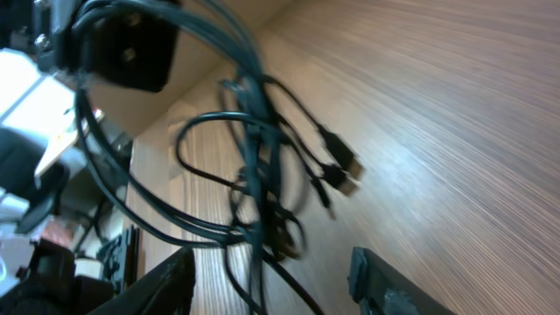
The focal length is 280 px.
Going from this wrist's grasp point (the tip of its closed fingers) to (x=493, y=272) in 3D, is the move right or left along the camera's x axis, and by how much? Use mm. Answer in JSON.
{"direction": "right", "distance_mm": 170}

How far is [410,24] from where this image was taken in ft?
1.448

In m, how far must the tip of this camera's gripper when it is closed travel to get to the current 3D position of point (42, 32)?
0.185

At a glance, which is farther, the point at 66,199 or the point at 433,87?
the point at 66,199

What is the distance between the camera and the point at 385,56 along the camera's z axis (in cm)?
43.1

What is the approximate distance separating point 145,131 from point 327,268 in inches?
28.42

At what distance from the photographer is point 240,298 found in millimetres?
338

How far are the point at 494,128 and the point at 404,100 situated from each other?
0.356ft

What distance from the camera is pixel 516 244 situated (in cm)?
22.2

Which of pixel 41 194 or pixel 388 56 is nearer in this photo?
pixel 388 56

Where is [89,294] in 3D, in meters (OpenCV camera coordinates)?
(-0.263, 0.193, 0.394)

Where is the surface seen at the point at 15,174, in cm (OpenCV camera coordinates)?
(-187.3, 12.6, 200.9)

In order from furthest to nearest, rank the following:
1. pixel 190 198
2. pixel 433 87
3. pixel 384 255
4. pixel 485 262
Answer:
pixel 190 198, pixel 433 87, pixel 384 255, pixel 485 262

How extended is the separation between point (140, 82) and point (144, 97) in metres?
0.686

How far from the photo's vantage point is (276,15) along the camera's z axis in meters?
0.771

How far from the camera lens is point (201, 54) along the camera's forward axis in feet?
2.571

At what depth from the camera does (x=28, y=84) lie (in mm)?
2029

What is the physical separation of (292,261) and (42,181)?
251.1 cm

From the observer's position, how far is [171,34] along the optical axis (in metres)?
0.196

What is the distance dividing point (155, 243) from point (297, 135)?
0.315 meters

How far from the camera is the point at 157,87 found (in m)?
0.203

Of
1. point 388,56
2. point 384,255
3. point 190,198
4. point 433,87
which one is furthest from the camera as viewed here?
point 190,198

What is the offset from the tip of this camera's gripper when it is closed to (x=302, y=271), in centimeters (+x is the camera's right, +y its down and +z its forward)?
(2.8, 9.2, 21.7)

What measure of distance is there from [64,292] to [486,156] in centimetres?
51.4

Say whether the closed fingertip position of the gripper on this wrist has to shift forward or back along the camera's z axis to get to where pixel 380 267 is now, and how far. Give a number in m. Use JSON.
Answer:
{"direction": "back", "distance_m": 0.018}

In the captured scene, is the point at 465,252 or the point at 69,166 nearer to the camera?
the point at 465,252

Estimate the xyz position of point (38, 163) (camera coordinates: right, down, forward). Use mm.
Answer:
(-1782, 46, 2093)
